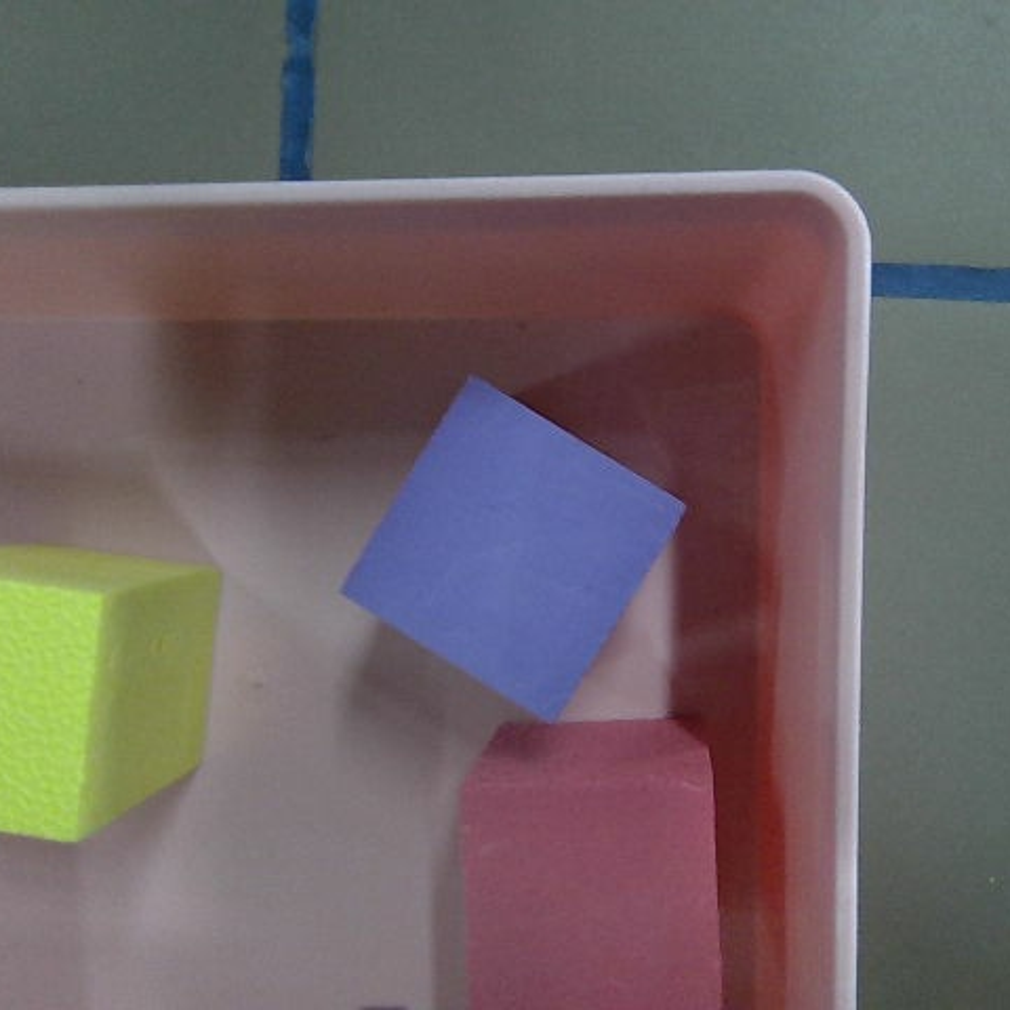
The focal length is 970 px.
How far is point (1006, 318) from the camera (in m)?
0.28
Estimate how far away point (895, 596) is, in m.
0.29
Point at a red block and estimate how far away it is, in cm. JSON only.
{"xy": [586, 815], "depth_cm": 23.2}
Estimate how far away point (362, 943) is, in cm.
29.7
